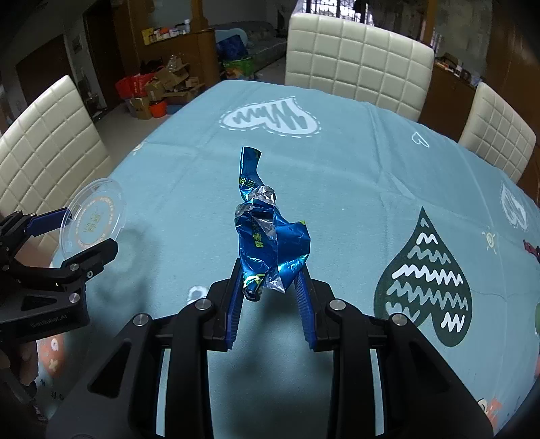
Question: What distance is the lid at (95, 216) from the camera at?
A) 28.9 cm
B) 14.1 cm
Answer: B

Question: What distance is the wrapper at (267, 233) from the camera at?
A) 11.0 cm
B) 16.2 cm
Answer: A

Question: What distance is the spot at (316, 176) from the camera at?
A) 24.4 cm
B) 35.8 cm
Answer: A

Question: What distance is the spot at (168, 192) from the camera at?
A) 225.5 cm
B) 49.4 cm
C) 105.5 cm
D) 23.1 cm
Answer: D

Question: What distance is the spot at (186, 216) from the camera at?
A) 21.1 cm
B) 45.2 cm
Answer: A

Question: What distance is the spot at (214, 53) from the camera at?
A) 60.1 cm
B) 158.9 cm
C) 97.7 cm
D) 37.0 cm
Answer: B

